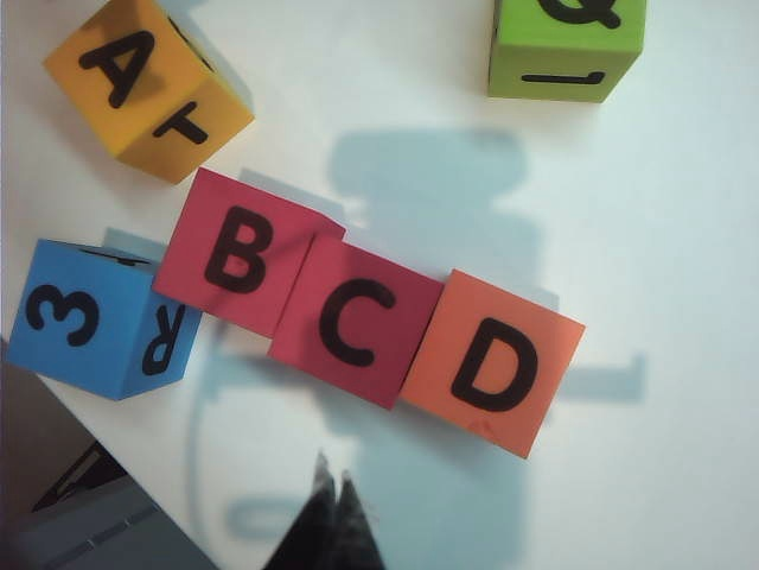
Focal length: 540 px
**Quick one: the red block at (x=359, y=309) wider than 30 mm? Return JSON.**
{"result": true}

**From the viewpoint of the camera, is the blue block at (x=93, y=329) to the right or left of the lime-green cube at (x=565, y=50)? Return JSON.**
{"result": "left"}

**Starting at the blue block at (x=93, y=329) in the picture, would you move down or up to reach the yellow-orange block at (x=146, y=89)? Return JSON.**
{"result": "up"}

